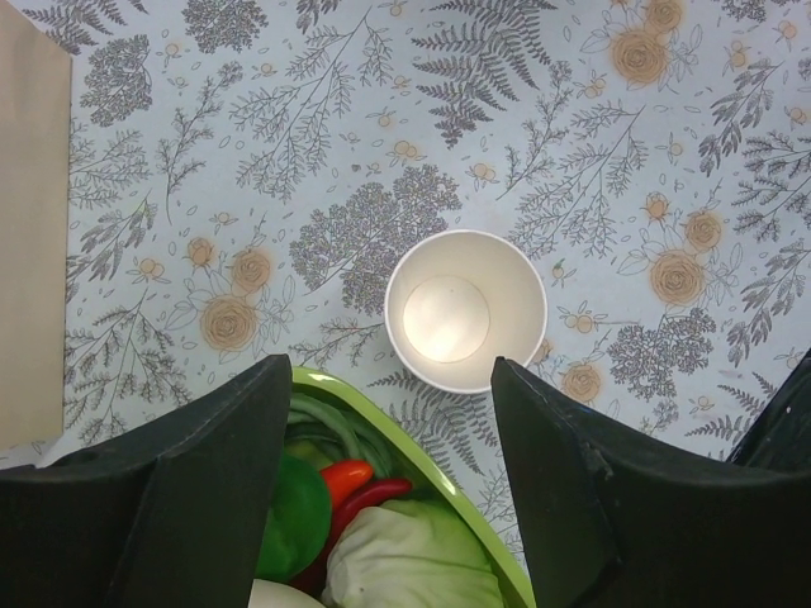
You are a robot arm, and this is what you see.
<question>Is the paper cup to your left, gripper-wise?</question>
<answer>No</answer>
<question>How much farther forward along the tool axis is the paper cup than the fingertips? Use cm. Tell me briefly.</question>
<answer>Around 15 centimeters to go.</answer>
